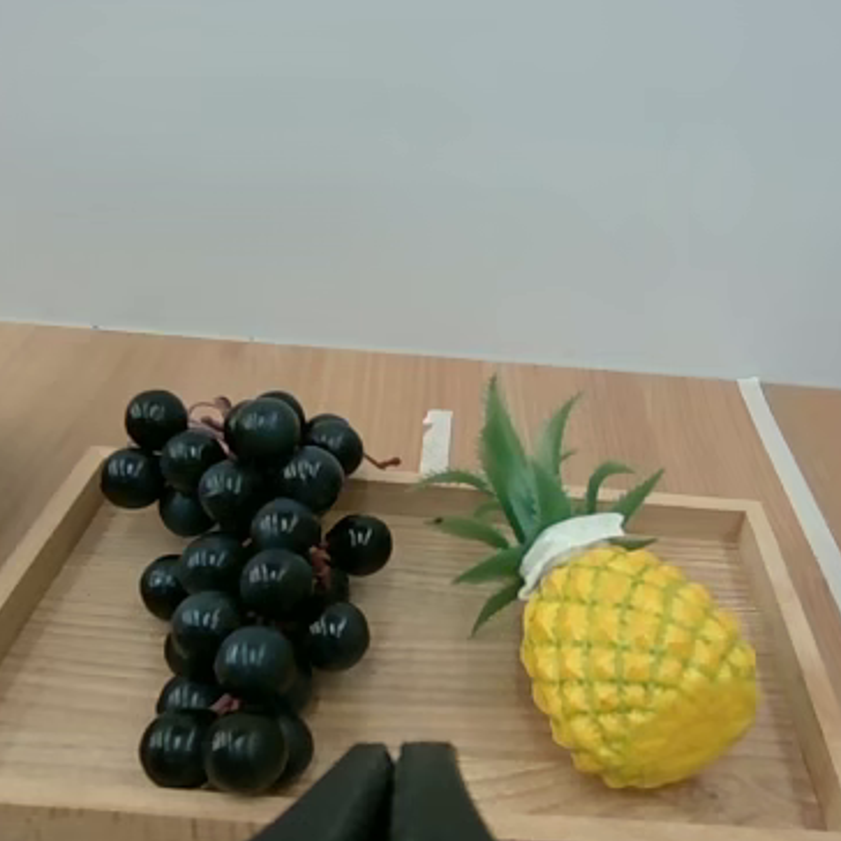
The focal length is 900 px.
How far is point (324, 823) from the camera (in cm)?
8.7
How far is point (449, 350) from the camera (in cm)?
47.7
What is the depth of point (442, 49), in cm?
38.9
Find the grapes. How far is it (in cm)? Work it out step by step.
Location: (246, 585)
Opposite edges: (142, 601), (382, 566)
Apparent size = √((382 − 142)² + (601 − 566)²) = 243 px
Real size ≈ 7.4 cm
Depth = focal length × real size ÷ apparent size = 900 × 7.4 ÷ 243 = 27.4 cm
